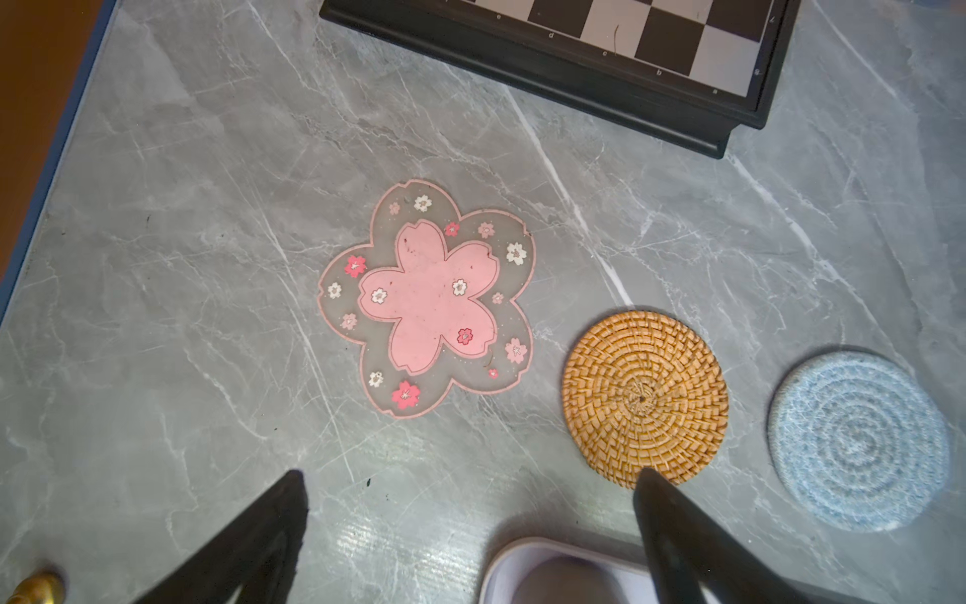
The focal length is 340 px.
Q: Is the fingertip distance to the pink flower @ (514, 349) shorter than 10 inches? (yes/no)
A: yes
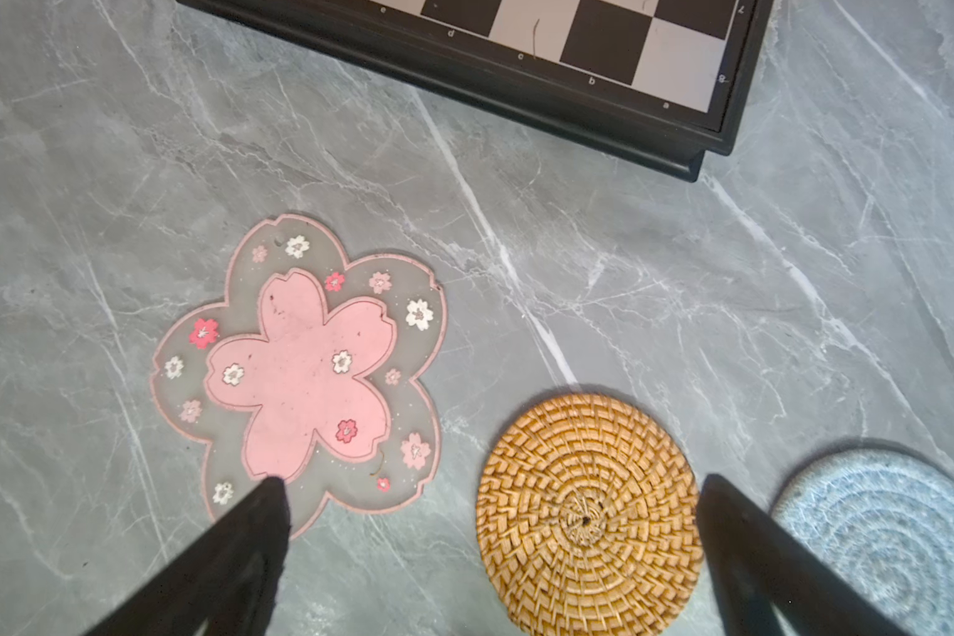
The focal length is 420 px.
Q: Is the fingertip distance to the pink flower @ (414, 448) shorter than 2.2 inches? (yes/no)
A: no
